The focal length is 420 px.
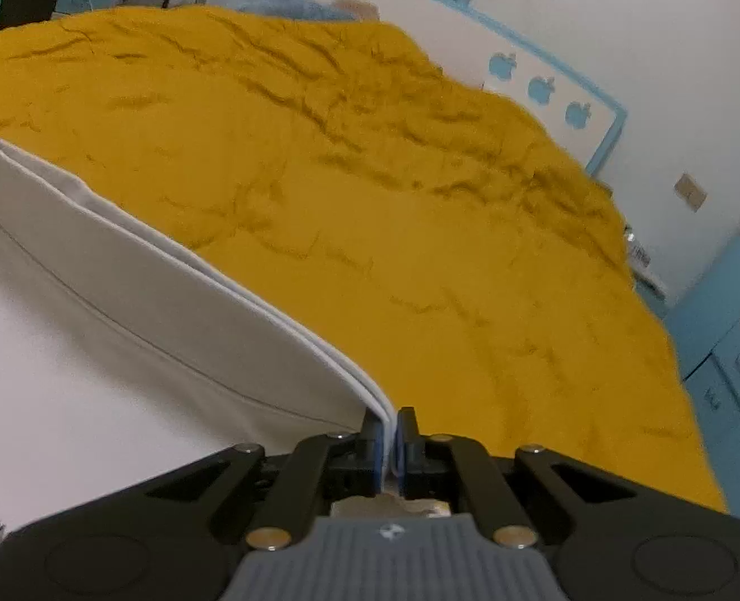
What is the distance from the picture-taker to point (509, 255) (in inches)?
22.88

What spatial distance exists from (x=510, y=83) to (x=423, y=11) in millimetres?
435

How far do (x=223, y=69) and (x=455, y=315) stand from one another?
0.731 metres

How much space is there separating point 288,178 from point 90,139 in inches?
9.32

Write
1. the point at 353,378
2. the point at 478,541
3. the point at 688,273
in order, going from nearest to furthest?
the point at 478,541 < the point at 353,378 < the point at 688,273

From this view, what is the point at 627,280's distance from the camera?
0.968m

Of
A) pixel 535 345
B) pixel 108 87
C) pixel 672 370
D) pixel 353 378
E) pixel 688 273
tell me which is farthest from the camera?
pixel 688 273

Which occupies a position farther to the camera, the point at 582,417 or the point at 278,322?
the point at 582,417

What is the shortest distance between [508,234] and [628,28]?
4.407 feet

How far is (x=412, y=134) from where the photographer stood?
896mm

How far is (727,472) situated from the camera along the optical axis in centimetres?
98.3

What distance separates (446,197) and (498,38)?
1113mm

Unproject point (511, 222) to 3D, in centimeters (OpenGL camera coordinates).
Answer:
(25.4, 14.2, -71.9)

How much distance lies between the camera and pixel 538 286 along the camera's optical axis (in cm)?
54.6

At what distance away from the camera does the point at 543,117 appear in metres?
1.386

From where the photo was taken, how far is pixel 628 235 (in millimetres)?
1290

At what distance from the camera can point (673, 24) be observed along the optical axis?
107.0 cm

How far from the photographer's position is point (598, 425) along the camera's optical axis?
352 mm

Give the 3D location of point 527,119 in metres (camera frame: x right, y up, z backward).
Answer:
(0.477, 0.563, -1.144)

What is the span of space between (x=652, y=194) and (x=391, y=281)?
165.8 cm

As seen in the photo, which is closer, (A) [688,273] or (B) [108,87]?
(B) [108,87]

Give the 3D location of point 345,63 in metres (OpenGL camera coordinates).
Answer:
(-0.072, 0.637, -1.000)

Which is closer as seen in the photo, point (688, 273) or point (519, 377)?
point (519, 377)
